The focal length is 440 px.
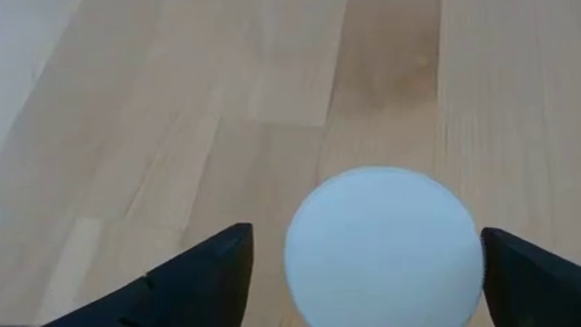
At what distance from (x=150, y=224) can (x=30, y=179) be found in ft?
0.198

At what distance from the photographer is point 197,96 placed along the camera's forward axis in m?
0.208

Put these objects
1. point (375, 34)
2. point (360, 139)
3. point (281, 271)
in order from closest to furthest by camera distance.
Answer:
point (281, 271) → point (360, 139) → point (375, 34)

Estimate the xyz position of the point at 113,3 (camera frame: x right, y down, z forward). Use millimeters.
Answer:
(-93, -85, 243)

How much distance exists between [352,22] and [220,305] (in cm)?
17.3

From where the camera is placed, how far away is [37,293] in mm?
173

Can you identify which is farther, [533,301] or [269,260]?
[269,260]

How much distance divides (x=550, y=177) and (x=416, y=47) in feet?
0.277

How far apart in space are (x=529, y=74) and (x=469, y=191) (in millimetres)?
68

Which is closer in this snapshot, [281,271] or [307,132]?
[281,271]

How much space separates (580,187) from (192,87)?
0.564 feet

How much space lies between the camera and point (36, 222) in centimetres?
18.7

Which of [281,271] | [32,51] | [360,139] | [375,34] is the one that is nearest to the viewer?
[281,271]

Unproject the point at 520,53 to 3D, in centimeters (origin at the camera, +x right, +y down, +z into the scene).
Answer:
(10.7, -5.1, 19.8)

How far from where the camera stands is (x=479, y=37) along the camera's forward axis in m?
0.205

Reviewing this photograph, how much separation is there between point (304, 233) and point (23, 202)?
14.5 centimetres

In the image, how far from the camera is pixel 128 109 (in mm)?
209

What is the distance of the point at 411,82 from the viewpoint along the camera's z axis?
0.198 m

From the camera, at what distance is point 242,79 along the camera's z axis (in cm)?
21.0

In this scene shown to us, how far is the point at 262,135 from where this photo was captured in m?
0.194

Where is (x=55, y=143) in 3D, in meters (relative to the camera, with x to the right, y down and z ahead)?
(-0.104, -0.009, 0.204)

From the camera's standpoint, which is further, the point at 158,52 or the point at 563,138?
the point at 158,52

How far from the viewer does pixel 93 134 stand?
0.670ft
